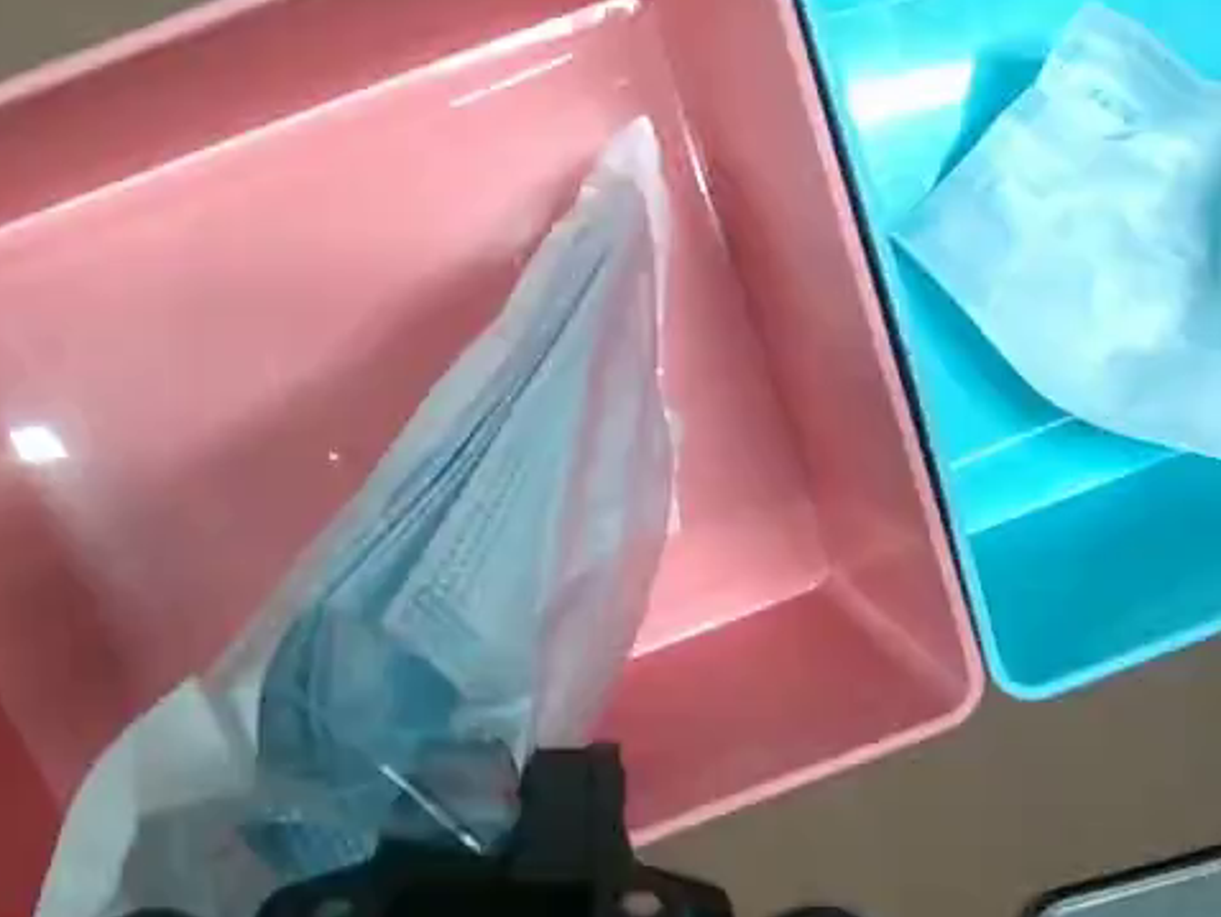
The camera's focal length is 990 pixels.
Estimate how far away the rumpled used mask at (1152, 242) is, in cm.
31.9
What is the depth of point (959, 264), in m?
0.335
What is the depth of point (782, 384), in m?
0.342
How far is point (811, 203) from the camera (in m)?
0.257
